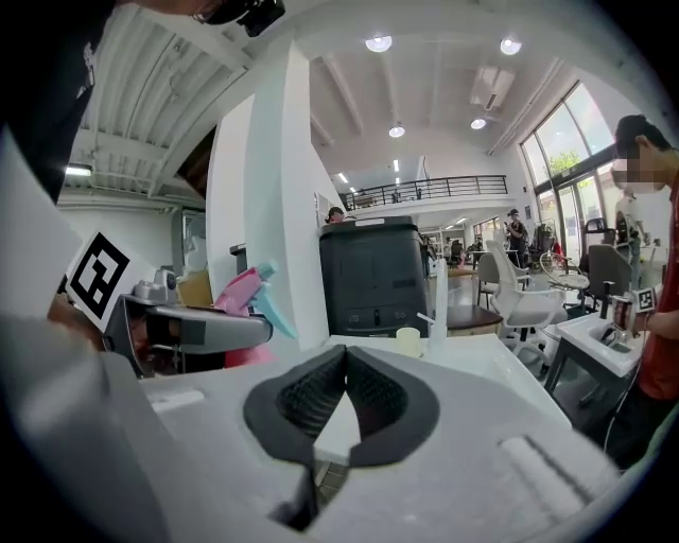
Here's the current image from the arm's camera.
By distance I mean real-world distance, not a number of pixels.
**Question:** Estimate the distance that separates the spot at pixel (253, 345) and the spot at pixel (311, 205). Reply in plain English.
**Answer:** The straight-line distance between the spot at pixel (253, 345) and the spot at pixel (311, 205) is 27.0 inches.

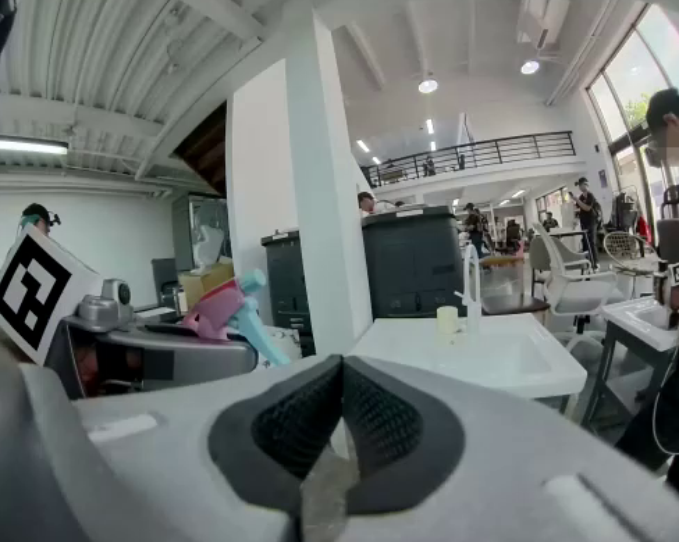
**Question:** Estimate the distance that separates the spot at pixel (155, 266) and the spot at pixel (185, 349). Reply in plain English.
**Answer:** The straight-line distance between the spot at pixel (155, 266) and the spot at pixel (185, 349) is 151.2 inches.

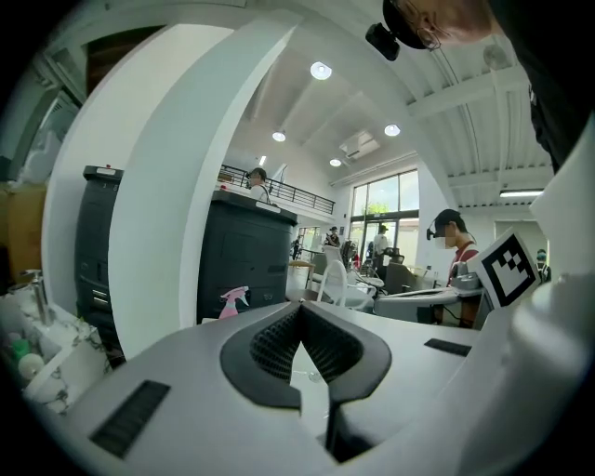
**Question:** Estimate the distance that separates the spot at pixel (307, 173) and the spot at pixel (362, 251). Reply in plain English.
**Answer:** The straight-line distance between the spot at pixel (307, 173) and the spot at pixel (362, 251) is 174.1 inches.

